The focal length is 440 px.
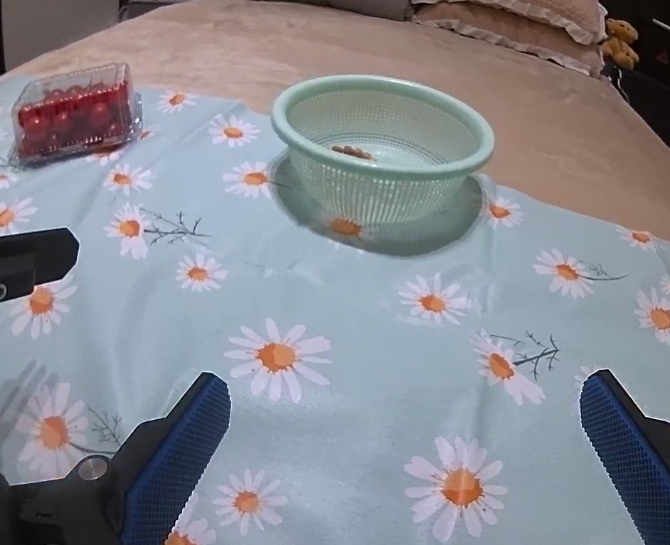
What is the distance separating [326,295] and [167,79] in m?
0.50

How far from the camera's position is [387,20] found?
3.983ft

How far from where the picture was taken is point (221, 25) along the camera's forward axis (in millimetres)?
934

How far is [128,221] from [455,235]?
0.939ft

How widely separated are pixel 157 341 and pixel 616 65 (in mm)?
1602

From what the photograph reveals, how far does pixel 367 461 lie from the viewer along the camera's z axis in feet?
0.73

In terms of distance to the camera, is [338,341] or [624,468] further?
[338,341]

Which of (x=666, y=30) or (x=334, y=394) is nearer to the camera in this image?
(x=334, y=394)

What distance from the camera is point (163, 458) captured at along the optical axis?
0.264 feet

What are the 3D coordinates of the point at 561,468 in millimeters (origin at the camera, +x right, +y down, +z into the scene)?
(131, 121, 219)

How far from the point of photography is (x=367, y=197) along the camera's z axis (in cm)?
34.8

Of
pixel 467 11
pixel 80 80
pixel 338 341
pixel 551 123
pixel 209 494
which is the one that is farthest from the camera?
pixel 467 11

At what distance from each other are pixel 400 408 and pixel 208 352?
0.12 m

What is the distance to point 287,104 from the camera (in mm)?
393

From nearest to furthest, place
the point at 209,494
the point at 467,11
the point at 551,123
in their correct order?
the point at 209,494
the point at 551,123
the point at 467,11

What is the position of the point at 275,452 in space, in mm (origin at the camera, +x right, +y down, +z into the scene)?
(-34, 97, 224)

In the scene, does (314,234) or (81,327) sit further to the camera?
(314,234)

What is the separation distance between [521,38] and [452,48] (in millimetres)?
405

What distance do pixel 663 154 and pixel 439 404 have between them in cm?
88.0

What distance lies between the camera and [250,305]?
30.0cm

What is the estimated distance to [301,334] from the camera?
284 millimetres

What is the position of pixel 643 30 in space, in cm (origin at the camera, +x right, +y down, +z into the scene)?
(125.3, -102.1, 128.2)

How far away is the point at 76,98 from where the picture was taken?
39.8 cm
